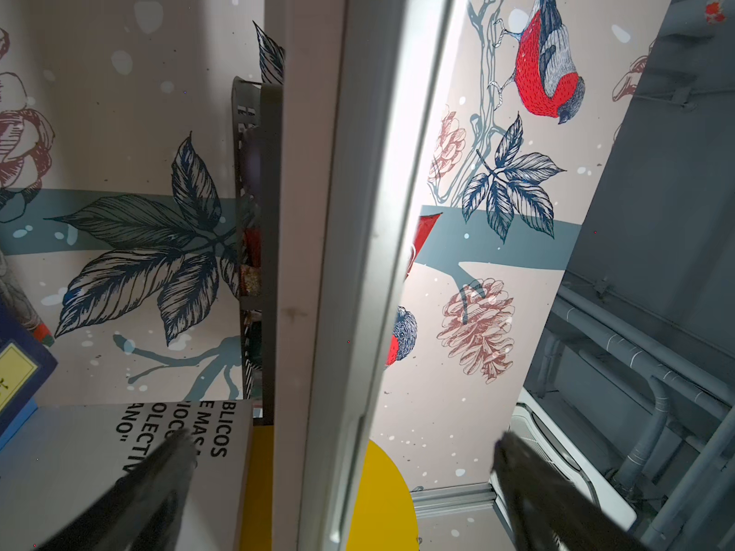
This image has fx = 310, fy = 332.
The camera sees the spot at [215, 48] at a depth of 14.7 inches.
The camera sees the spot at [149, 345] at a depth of 20.5 inches.
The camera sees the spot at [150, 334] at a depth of 20.2 inches.
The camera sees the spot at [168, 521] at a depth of 3.2 inches.
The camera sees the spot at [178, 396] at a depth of 22.6 inches.
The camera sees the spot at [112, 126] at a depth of 14.9 inches.
